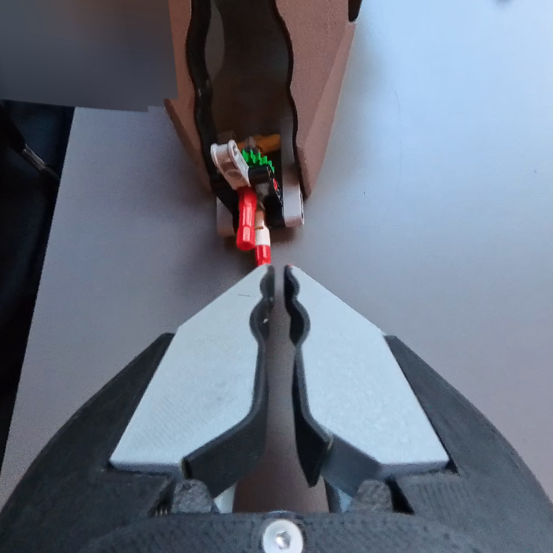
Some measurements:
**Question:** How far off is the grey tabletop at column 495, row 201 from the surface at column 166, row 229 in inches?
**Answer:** Between the surface at column 166, row 229 and the grey tabletop at column 495, row 201, the distance is 6.0 in.

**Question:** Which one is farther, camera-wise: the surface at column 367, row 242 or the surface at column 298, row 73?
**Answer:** Between the surface at column 367, row 242 and the surface at column 298, row 73, the greater distance from the camera belongs to the surface at column 367, row 242.

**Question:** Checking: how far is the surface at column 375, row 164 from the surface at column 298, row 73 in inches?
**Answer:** The actual distance between the surface at column 375, row 164 and the surface at column 298, row 73 is close to 2.1 in.

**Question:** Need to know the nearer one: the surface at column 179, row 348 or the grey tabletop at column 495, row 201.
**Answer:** Comparing how far the surface at column 179, row 348 and the grey tabletop at column 495, row 201 are from the camera, the nearer is the surface at column 179, row 348.

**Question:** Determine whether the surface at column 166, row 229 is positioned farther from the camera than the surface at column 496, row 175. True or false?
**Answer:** True

